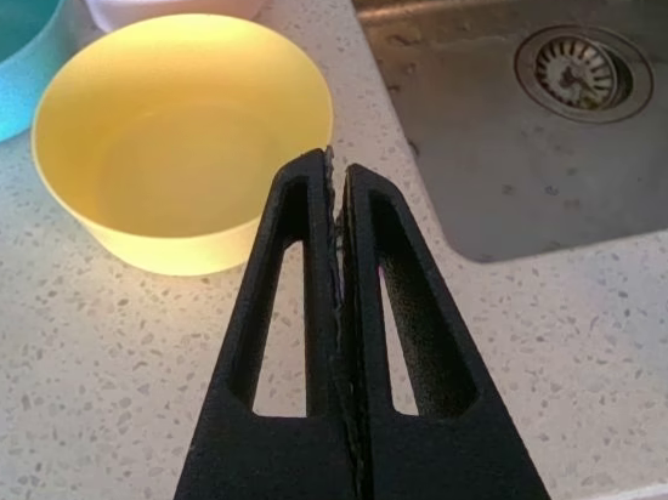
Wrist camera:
In camera coordinates, the drain strainer at (581,67) has a depth of 0.667 m.
Straight-line distance, the drain strainer at (581,67) to the yellow bowl at (181,109): 0.439 m.
Judging by eye, the yellow bowl at (181,109) is 0.366 m from the camera.
The width across the drain strainer at (581,67) works out to 0.112 m.
